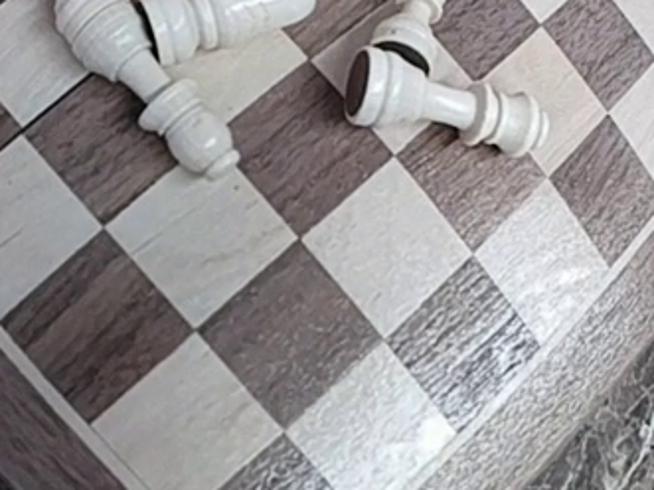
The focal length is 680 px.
Guess how far the spot at pixel (307, 251) is from the lens. Report lengths in millimetres. Format: JSON
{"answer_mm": 150}

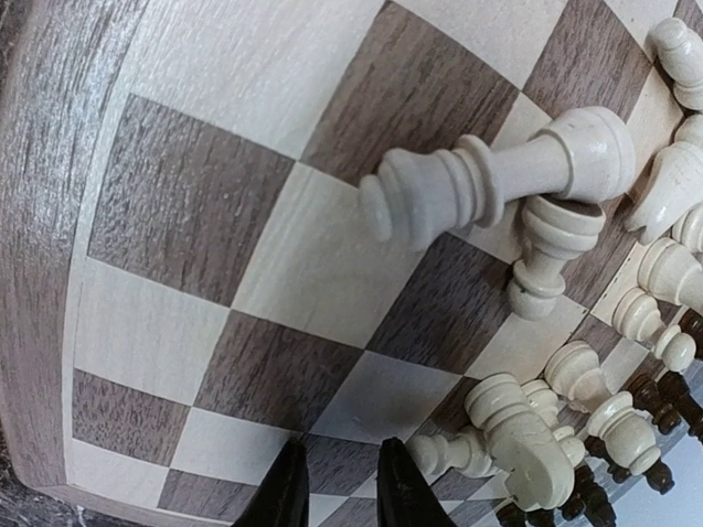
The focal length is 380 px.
Guess how far the spot at pixel (592, 357) is from the lens. Report lengths in millimetres. Format: JSON
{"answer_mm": 92}

